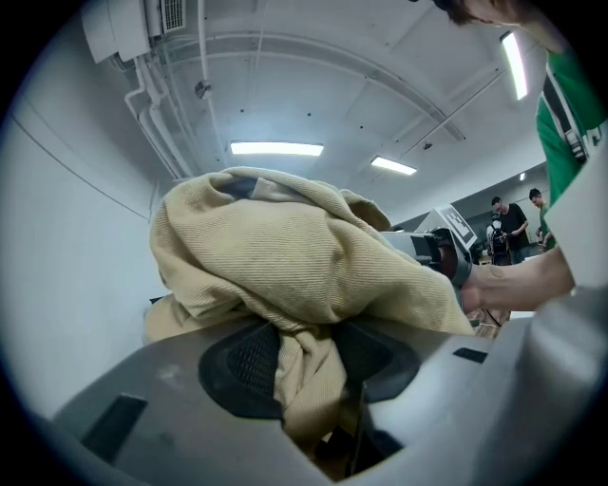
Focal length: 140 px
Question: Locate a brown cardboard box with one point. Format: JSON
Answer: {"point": null}

Question: What's the depth of the surface at 312,160 in this frame? [feet] Format: JSON
Answer: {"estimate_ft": 10.4}

Question: Where in the image do you see any garment, and how far from the camera (in feet)? Format: JSON
Answer: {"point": [286, 257], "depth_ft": 0.3}

Question: What's the length of the vector from the surface at 277,137 to the surface at 247,133? [feet] Format: JSON
Answer: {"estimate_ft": 1.8}

